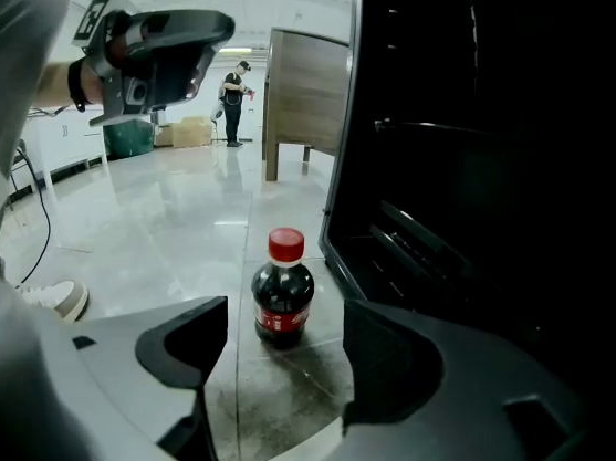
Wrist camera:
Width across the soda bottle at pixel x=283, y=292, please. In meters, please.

0.058

